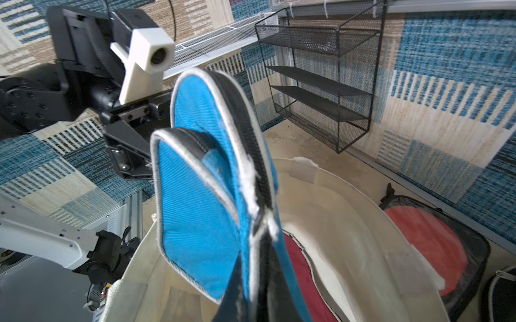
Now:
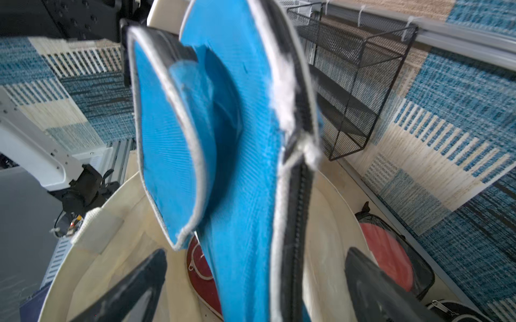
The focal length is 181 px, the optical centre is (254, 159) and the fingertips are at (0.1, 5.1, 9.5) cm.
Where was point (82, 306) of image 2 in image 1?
out of view
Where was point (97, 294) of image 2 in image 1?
out of view
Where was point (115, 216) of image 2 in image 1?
[137, 282]
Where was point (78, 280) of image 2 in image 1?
out of view
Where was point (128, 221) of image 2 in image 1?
[152, 283]
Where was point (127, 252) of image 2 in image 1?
[159, 315]
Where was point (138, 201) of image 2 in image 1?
[156, 259]
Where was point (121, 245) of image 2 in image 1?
[151, 311]
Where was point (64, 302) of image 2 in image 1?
out of view
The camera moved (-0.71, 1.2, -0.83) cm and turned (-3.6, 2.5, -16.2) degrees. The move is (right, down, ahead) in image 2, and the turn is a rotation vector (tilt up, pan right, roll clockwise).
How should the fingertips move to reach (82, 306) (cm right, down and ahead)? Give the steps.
Match in image 1: out of view, so can't triangulate
Depth ≈ 18.0 cm
Right of the camera ≈ -17.2 cm
Down from the camera ≈ 13.7 cm
Offset = (right, down, depth) − fingertips = (-17.2, 13.7, 18.0) − (0.1, 5.1, 9.5) = (-17.3, 8.6, 8.5) cm
Between the fingers? no
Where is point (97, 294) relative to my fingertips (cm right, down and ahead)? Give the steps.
Match in image 1: out of view, so can't triangulate
Depth ≈ 19.1 cm
Right of the camera ≈ -16.7 cm
Down from the camera ≈ 13.3 cm
Offset = (right, down, depth) − fingertips = (-16.7, 13.3, 19.1) − (0.1, 5.1, 9.5) = (-16.8, 8.2, 9.6) cm
Between the fingers? no
